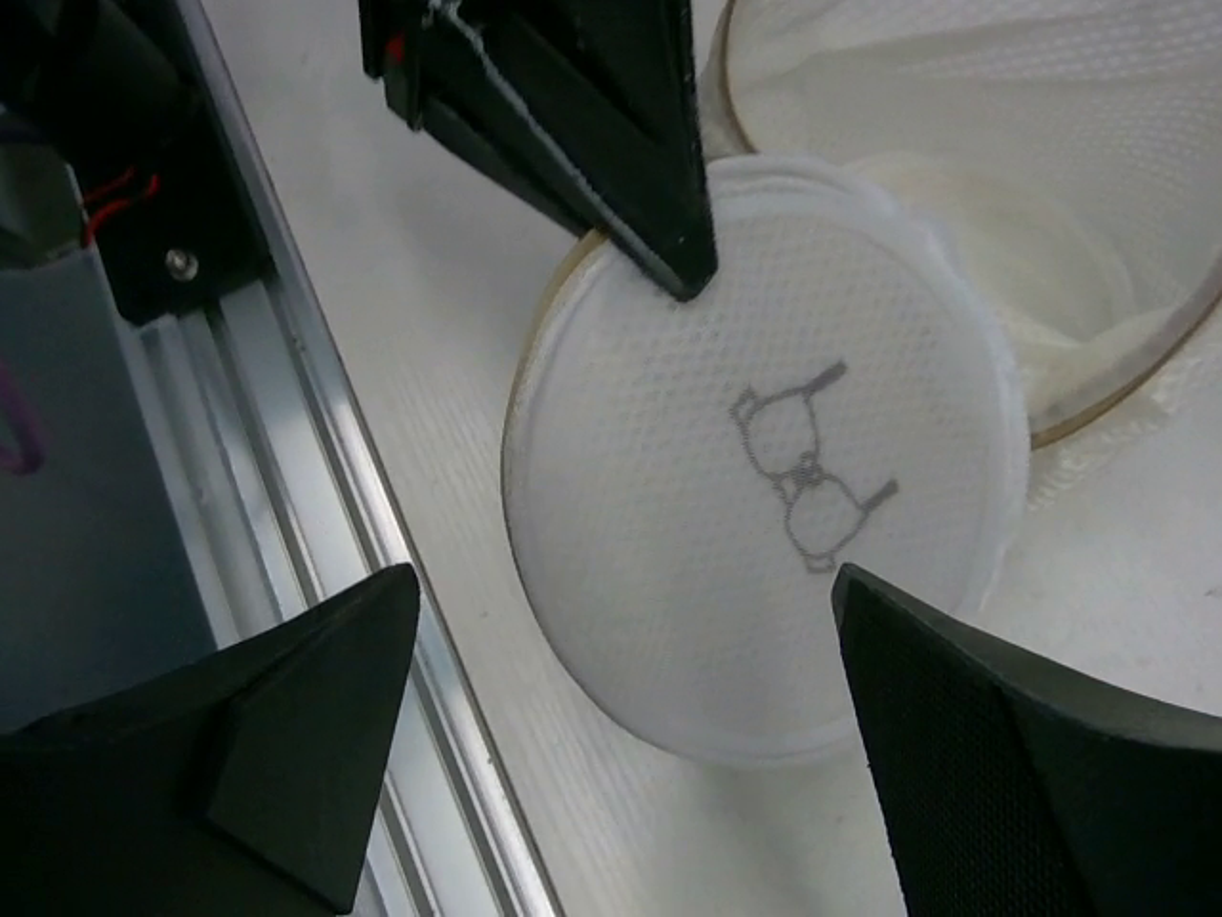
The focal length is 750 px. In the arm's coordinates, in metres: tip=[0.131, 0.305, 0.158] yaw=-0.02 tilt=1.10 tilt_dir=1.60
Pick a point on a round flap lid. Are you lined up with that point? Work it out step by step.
Round flap lid: at (764, 461)
Going straight down, the gripper lands at: (640, 578)
Offset right in the image ≈ 0.033 m
Offset up in the image ≈ 0.032 m
Image right, in the arm's axes = (cos(yaw), sin(yaw)) = (cos(-0.02), sin(-0.02)) = (1.000, -0.020)
Image up, in the arm's axes = (-sin(yaw), cos(yaw)) = (0.020, 1.000)
Move = offset right * image right + offset up * image up = 0.033 * (1.000, -0.020) + 0.032 * (0.020, 1.000) = (0.034, 0.031) m
New position = tip + move = (0.131, 0.305) + (0.034, 0.031) = (0.165, 0.336) m
Length of the move = sqrt(0.034^2 + 0.031^2) = 0.046 m
Lined up (within 0.02 m)? 0.046 >= 0.02, so no
